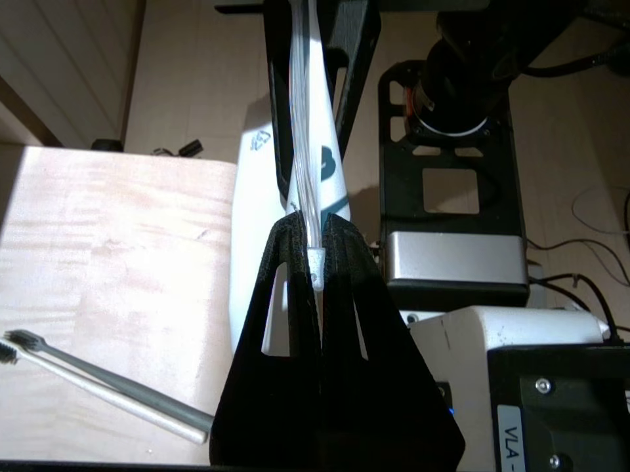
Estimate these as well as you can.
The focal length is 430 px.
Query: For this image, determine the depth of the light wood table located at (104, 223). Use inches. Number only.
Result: 13.4
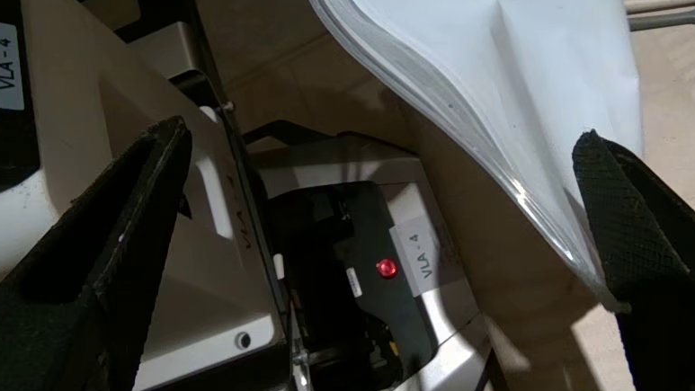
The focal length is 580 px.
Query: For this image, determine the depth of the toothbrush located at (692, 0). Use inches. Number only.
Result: 11.3
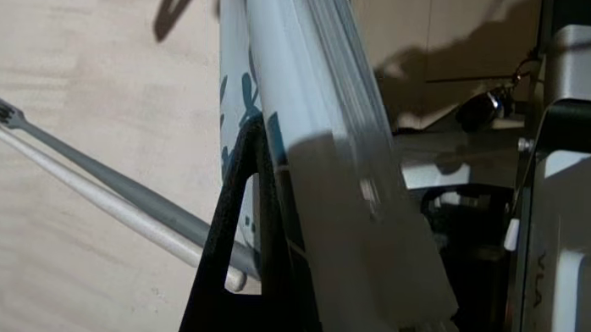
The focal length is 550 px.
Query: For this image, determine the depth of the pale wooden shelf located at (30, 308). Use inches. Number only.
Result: 10.0
